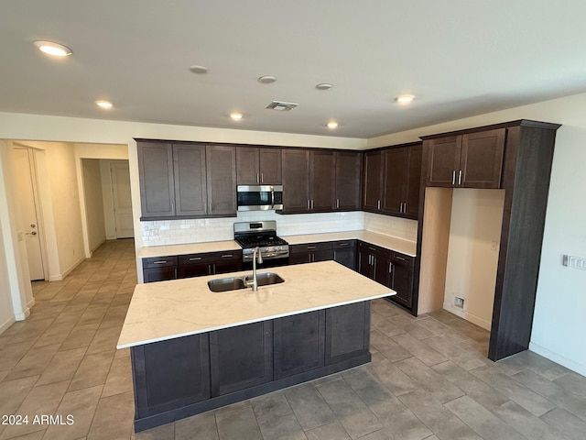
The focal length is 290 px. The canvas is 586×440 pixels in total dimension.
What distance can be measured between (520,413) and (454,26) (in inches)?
112

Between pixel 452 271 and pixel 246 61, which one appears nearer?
pixel 246 61

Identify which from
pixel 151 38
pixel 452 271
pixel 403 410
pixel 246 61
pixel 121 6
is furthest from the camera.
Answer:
pixel 452 271

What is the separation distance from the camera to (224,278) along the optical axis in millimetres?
2926

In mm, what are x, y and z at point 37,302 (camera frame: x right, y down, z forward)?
(-3879, 1242, 4395)

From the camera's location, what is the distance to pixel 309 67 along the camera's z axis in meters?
2.04

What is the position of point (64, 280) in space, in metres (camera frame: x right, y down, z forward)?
(-4.23, 1.13, 5.37)

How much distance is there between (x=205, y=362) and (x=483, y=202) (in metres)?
3.55

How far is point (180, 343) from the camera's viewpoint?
2166 millimetres

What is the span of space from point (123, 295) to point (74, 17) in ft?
14.0

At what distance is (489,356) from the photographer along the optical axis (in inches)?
121

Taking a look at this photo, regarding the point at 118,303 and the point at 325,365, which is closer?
the point at 325,365

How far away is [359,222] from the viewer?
5730 mm

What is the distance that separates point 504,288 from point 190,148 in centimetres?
412

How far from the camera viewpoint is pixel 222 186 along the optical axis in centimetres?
430

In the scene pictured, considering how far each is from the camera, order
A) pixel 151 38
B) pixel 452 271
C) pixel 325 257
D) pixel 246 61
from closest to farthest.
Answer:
pixel 151 38, pixel 246 61, pixel 452 271, pixel 325 257

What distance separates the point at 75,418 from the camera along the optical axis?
227 centimetres

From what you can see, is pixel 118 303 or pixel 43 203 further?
pixel 43 203

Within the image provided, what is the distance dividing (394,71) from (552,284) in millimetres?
2740

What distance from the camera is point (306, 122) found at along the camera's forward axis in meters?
3.98

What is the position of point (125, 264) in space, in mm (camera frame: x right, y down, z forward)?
(-3717, 988, 6449)

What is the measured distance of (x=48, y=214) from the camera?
5.27m

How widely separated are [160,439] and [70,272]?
5191 millimetres
